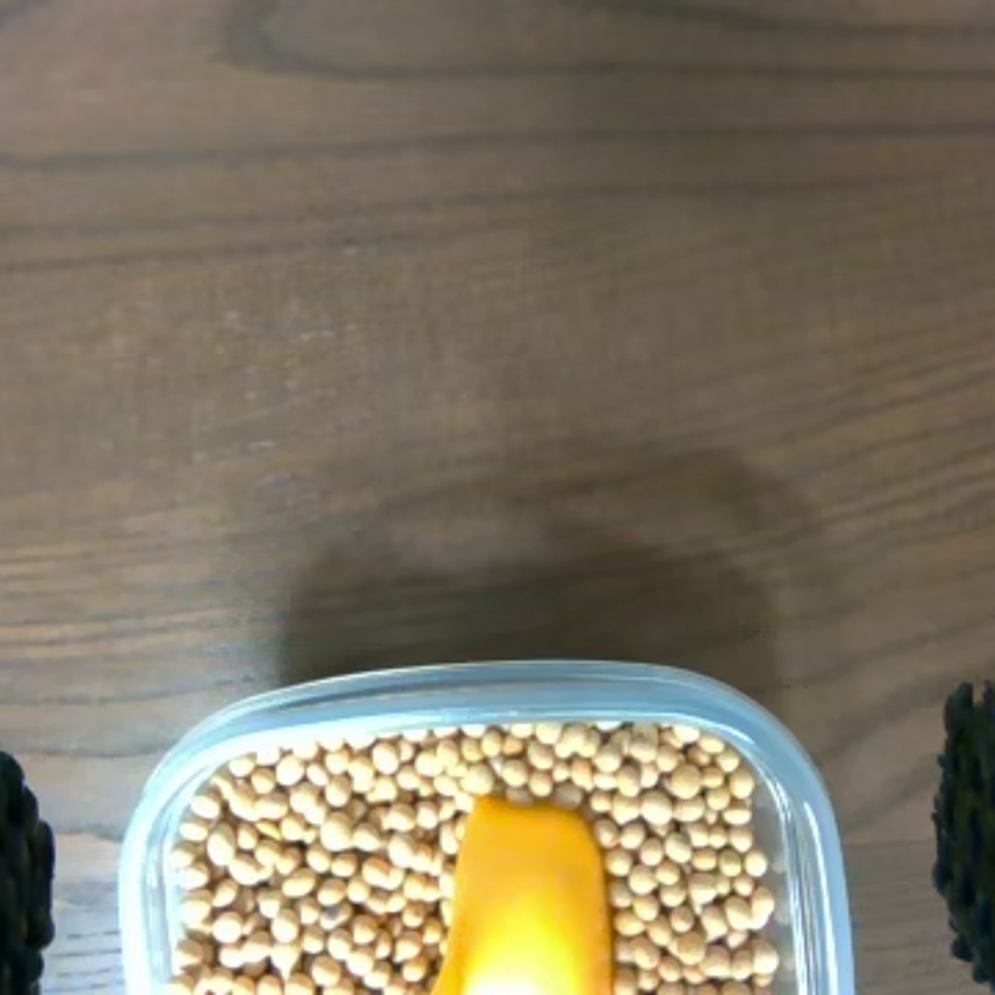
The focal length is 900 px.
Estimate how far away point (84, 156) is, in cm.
27.0
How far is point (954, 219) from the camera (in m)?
0.256
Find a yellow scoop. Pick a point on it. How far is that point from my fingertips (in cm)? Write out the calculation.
Where the fingertips would meet: at (457, 822), depth ≈ 9.5 cm
Yellow scoop: at (532, 949), depth ≈ 18.5 cm
Ahead = object depth - fingertip depth = 18.5 - 9.5 = 9.0 cm
Right of the fingertips ≈ 1.5 cm
Down from the fingertips ≈ 6.0 cm
Straight-line distance = √(ahead² + right² + down²) = √(9.0² + 1.5² + 6.0²) = 10.9 cm
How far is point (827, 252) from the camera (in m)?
0.258
